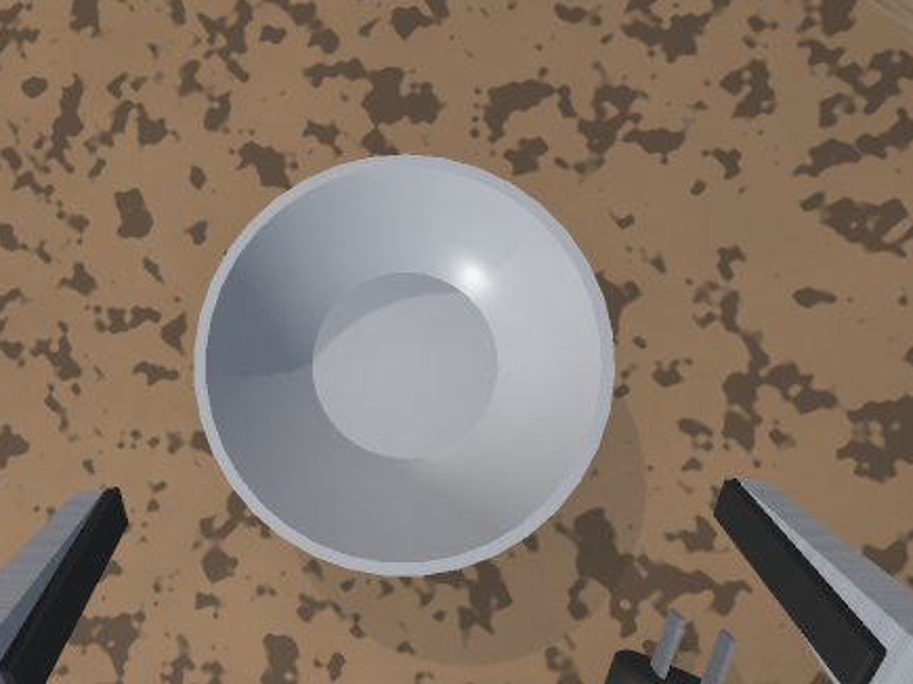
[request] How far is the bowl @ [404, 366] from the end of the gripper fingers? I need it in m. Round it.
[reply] 0.06 m
